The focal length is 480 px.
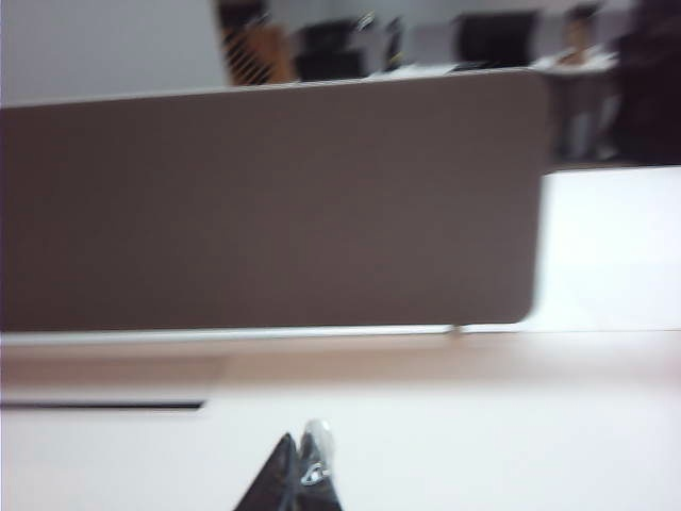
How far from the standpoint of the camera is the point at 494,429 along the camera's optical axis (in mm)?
521

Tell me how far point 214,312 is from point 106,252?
0.523ft

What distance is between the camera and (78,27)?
148.0 centimetres

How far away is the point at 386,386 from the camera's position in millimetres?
592

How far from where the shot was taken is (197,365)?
0.655 m

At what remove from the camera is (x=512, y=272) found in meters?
0.610

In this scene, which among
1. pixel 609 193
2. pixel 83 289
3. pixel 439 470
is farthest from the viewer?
pixel 609 193

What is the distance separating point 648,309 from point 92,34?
64.32 inches

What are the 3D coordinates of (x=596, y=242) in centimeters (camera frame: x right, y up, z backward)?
(46.5, 2.2, -90.5)

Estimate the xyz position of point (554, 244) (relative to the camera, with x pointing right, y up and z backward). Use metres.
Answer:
(0.389, 0.018, -0.908)

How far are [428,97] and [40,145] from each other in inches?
17.91

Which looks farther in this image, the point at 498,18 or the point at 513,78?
the point at 498,18

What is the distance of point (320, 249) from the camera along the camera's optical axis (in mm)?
615

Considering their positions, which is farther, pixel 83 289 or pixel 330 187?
pixel 83 289

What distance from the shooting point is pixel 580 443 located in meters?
0.497

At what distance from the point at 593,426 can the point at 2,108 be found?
2.450 ft

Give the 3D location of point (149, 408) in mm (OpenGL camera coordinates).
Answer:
(-238, -186, -588)

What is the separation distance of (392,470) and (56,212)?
50.9cm

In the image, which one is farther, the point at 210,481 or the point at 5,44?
the point at 5,44

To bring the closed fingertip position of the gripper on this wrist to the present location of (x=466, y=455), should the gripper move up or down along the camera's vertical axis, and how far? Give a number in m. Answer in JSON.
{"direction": "down", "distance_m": 0.167}

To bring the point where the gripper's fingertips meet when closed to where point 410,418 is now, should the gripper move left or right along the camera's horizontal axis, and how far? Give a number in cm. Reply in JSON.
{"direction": "right", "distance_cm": 8.0}

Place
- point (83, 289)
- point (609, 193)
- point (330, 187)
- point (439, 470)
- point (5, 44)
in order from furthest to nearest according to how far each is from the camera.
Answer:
point (5, 44), point (609, 193), point (83, 289), point (330, 187), point (439, 470)

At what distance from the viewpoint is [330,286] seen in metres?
0.641

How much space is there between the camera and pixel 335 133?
21.42 inches

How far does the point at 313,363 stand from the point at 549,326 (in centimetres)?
33.3

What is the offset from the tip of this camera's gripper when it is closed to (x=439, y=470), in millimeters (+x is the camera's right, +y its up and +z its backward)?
(101, -176, -383)

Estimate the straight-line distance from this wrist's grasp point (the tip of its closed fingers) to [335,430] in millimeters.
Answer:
466
